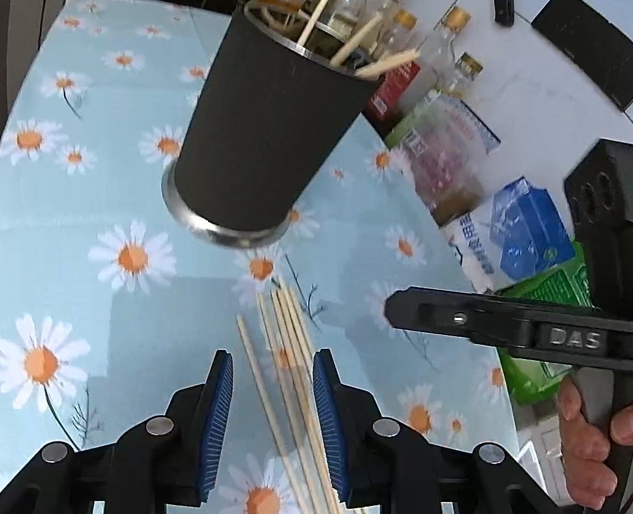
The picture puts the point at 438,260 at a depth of 39.7 cm.
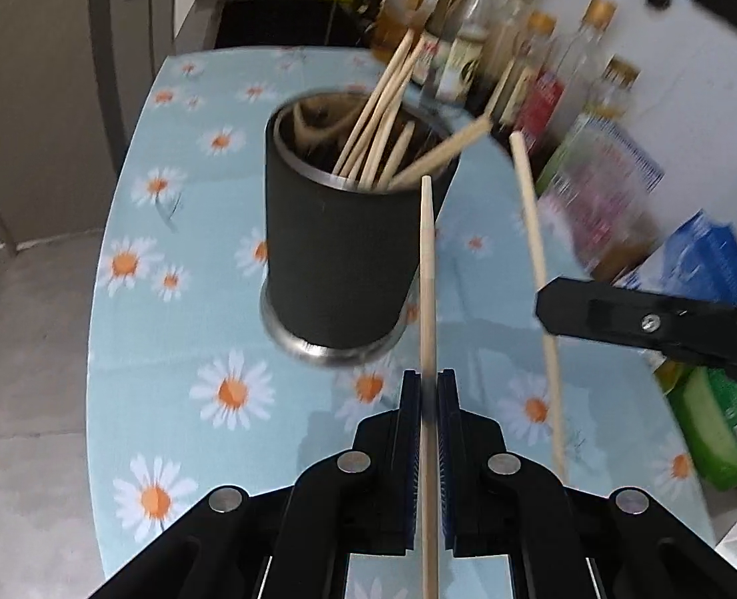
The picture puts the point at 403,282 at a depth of 26.4 cm.
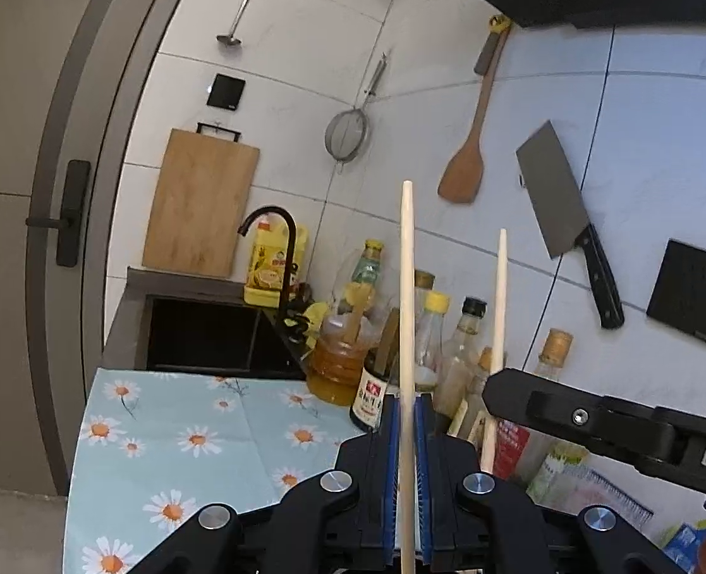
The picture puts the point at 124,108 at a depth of 81.6 cm.
